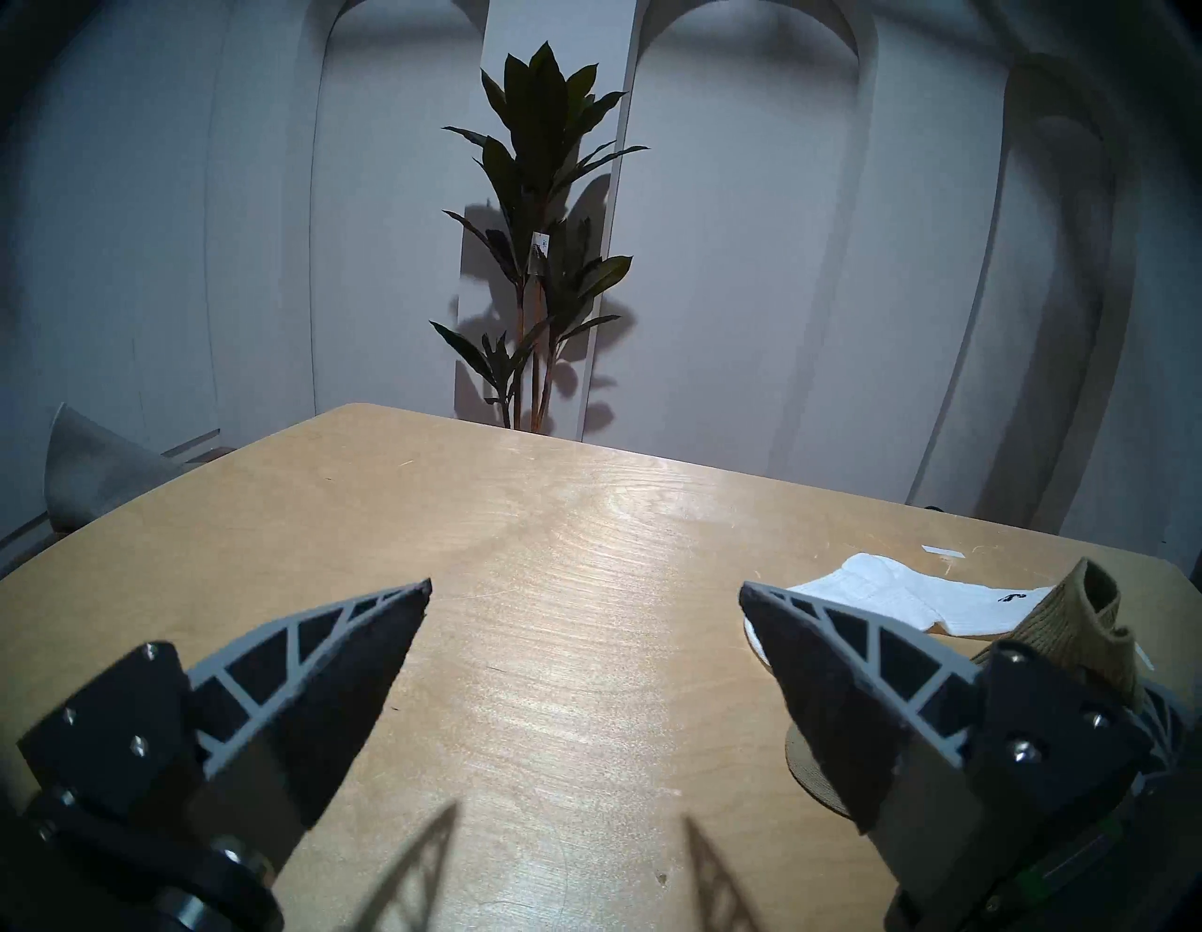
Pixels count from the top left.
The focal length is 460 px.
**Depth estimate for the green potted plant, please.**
1.127 m

